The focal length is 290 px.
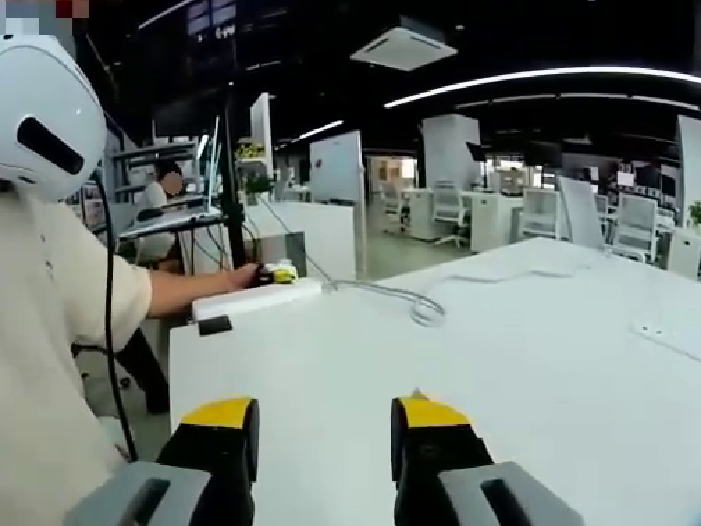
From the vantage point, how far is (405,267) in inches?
123.75

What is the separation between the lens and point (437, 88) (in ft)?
13.078

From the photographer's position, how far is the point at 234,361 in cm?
30.9

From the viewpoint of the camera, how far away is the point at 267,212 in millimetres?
2318

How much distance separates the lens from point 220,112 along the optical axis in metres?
0.759

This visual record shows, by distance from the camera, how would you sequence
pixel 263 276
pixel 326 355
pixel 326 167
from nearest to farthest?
pixel 326 355 → pixel 263 276 → pixel 326 167

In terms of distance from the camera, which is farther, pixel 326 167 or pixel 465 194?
pixel 465 194

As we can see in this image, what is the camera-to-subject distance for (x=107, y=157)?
118.71 inches

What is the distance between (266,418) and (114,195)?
16.047ft

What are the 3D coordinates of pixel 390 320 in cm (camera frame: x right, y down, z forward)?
(5.6, 8.1, 40.5)

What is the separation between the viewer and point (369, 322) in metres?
0.405

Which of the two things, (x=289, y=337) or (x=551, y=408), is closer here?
(x=551, y=408)

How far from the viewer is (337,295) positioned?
0.501 metres

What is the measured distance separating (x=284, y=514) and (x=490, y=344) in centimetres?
29.7

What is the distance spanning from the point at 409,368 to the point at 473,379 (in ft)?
0.234

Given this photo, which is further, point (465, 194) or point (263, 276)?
point (465, 194)

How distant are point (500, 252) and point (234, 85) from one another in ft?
2.866

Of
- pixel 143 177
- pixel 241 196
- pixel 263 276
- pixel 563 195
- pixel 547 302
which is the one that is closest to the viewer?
pixel 547 302

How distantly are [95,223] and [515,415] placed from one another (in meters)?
3.886

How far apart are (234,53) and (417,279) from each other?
733 millimetres

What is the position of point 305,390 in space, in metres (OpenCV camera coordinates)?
(-0.042, 0.124, 0.264)

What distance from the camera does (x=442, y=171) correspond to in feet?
18.691

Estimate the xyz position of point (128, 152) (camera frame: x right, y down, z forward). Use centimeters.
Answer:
(-362.5, -188.1, 358.1)
